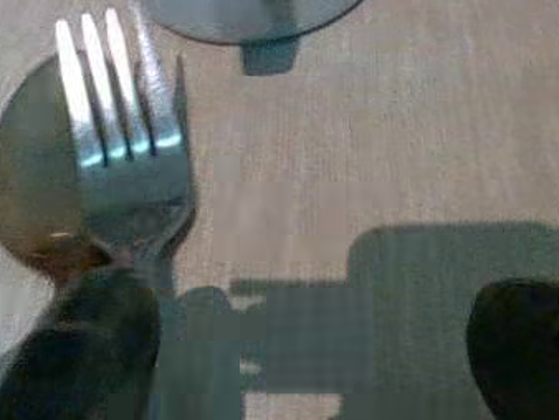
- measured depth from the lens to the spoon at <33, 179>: 6.0 in
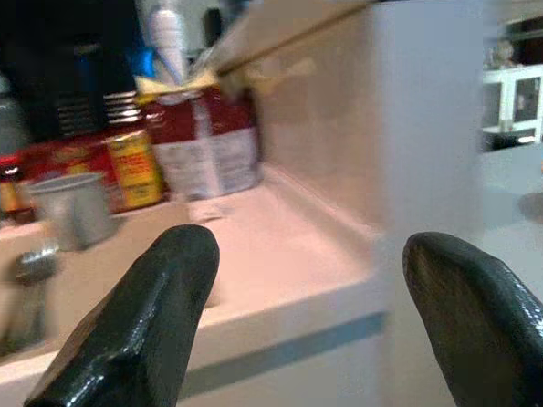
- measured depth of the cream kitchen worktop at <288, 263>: 12.5 in
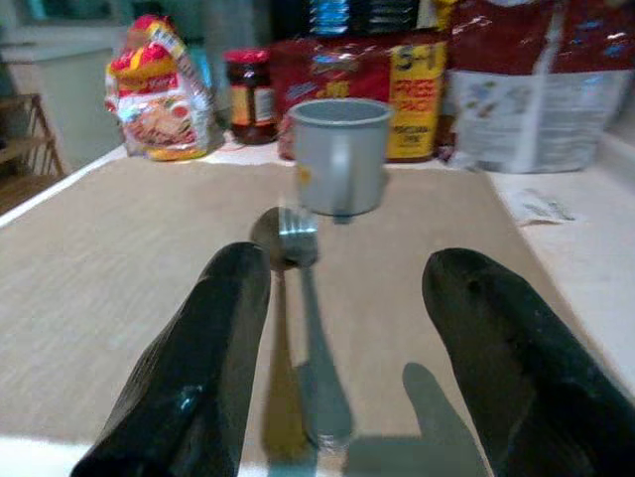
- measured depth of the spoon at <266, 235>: 11.7 in
